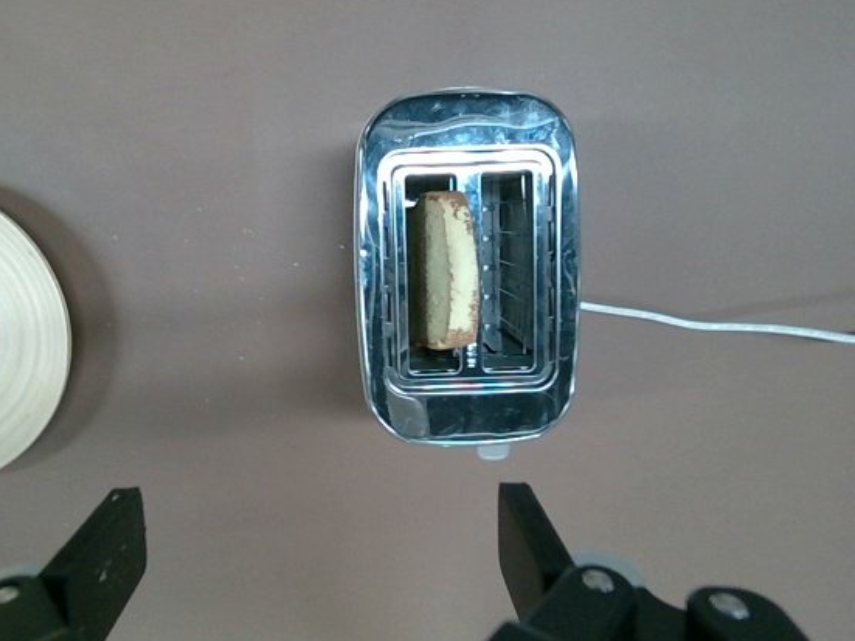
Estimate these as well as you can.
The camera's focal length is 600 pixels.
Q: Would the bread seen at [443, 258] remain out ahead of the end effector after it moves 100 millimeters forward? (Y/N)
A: Y
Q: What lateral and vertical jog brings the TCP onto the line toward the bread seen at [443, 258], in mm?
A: Right by 63 millimeters; up by 46 millimeters
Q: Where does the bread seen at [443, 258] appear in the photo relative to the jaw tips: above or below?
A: Above
